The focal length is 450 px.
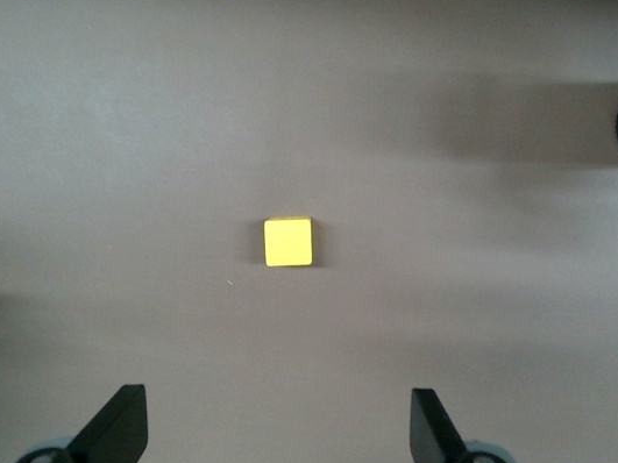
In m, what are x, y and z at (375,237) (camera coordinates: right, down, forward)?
(0.079, 0.008, 0.534)

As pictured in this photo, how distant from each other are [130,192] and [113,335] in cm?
17.8

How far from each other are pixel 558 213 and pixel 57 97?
1.976ft

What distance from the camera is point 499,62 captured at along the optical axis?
510 mm

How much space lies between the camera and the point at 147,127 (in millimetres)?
526

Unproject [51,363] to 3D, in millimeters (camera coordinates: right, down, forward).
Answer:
(-321, 165, 558)

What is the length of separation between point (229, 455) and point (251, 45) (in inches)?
19.66

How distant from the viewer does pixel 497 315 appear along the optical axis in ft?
1.772

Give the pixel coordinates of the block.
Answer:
(286, 242)

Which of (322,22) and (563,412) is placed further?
(563,412)

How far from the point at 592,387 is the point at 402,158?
37.0 cm

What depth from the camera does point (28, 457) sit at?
105mm

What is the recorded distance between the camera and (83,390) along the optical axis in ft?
1.840

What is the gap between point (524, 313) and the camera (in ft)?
1.768

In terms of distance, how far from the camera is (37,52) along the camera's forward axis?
20.47 inches

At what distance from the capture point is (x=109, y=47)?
51.8 cm
